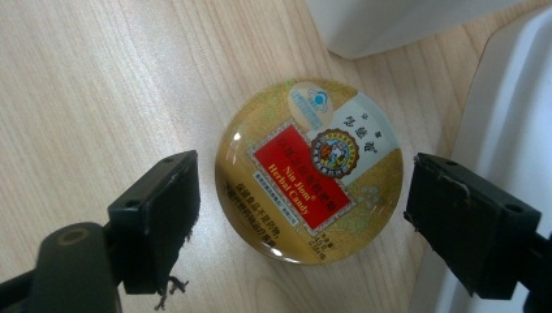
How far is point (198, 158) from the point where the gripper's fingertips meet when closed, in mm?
46

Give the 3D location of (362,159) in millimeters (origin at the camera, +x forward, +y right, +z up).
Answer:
(105, 32, -1)

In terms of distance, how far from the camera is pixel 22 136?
4.92 inches

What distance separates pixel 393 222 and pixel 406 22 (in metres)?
0.088

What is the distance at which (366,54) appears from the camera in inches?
4.41

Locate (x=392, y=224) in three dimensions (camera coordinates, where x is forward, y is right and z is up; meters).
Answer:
(0.131, 0.054, -0.032)

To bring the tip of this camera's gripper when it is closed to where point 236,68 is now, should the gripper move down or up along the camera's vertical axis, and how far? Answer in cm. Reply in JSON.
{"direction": "up", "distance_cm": 4.5}

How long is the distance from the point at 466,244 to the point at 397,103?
0.073 m

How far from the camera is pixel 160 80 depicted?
12.4 centimetres

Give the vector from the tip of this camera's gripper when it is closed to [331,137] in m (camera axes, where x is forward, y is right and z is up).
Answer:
(-0.008, 0.012, 0.013)

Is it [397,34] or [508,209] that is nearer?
[508,209]

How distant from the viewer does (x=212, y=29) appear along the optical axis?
123 mm

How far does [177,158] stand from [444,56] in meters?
0.121

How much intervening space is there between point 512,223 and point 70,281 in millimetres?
88

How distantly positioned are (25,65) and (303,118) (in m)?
0.124

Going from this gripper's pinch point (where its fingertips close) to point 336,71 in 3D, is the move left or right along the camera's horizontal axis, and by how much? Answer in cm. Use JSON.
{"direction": "right", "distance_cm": 1.8}

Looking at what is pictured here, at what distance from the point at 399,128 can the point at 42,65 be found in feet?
0.525

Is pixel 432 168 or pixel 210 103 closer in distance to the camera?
pixel 432 168

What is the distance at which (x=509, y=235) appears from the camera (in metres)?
0.062

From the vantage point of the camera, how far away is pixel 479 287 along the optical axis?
67 millimetres

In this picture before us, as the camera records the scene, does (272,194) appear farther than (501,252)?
Yes

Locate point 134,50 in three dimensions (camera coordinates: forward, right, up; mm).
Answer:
(123, -62, 46)

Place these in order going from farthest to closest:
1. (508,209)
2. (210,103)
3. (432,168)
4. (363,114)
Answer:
(210,103) → (363,114) → (432,168) → (508,209)

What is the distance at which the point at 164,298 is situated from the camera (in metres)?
0.129

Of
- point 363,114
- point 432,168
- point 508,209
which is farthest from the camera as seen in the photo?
point 363,114

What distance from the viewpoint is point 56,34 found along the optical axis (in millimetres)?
122

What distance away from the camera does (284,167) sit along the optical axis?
0.105 m
